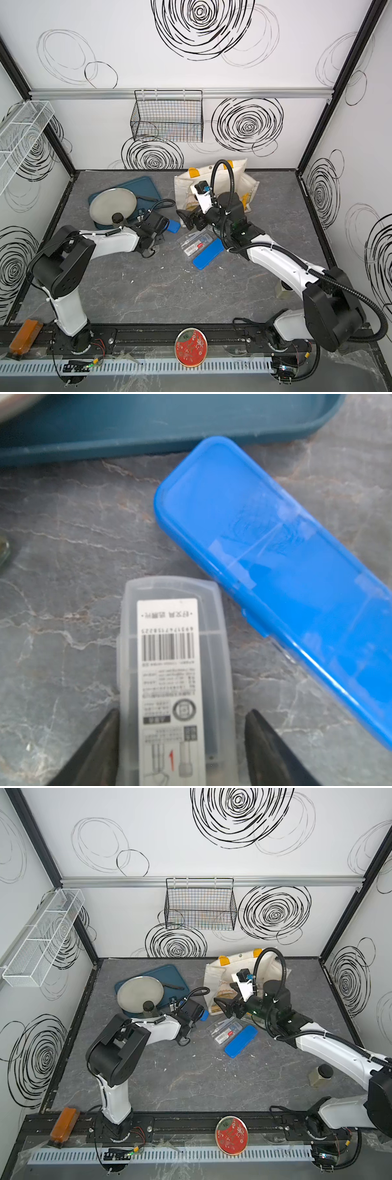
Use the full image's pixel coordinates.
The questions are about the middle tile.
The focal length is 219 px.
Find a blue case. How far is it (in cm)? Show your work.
Position in the image: (311, 597)
Edges: (277, 641), (356, 558)
Size in pixels = √((356 - 277)² + (641 - 558)²) = 115 px
True size ≈ 5.0 cm
Distance from the camera = focal length · true size / size in pixels = 219 · 5.0 / 115 = 9.5 cm
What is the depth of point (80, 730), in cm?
9.6
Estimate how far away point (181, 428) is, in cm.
11.6
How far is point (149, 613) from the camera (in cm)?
8.8
